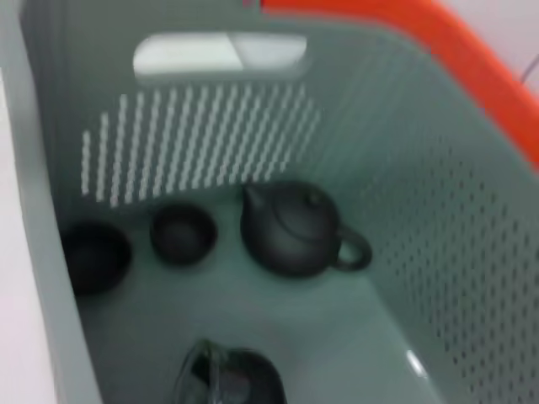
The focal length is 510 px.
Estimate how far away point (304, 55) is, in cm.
32.1
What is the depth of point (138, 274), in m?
0.350
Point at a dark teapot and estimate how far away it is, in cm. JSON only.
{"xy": [295, 233], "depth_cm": 35.9}
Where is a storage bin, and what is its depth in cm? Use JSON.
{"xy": [413, 128], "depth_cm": 34.4}
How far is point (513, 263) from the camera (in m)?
0.306
